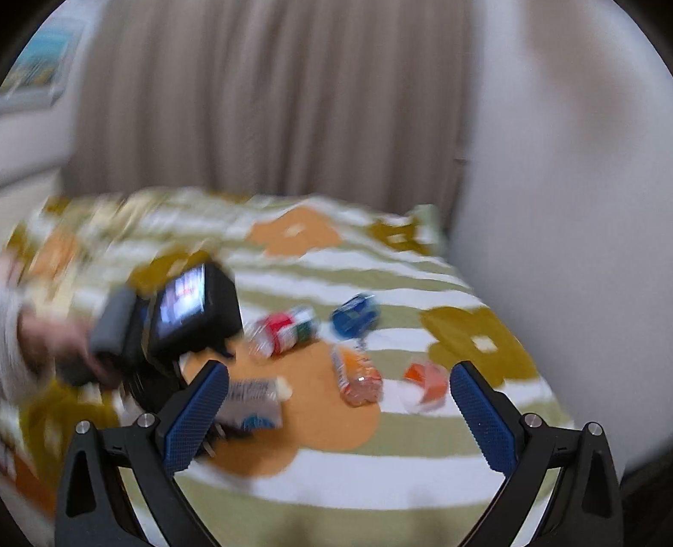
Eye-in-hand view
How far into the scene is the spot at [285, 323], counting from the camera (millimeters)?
391
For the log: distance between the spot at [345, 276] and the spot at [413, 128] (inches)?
31.3
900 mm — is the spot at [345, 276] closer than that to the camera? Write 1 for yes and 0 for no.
1
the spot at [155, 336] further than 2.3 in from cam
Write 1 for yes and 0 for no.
1
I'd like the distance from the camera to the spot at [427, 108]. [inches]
36.3
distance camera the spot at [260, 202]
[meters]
0.950
